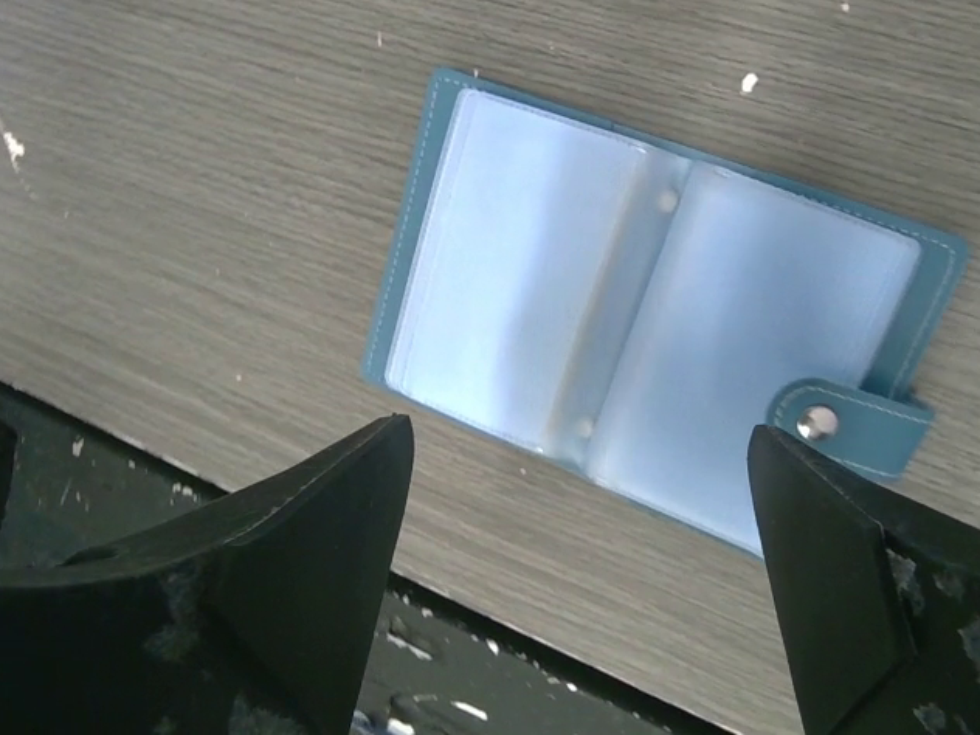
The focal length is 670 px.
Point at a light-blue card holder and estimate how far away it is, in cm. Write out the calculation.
Location: (644, 300)
Opposite edges: (394, 241), (931, 420)
Span in the image = √((931 − 394)² + (420 − 241)²) = 566 px
True span ≈ 16.4 cm
Distance from the camera = focal length × true span / span in the image = 670 × 16.4 / 566 = 19.4 cm
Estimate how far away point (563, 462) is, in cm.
20.9
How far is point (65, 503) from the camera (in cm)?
28.6
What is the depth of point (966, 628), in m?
0.065
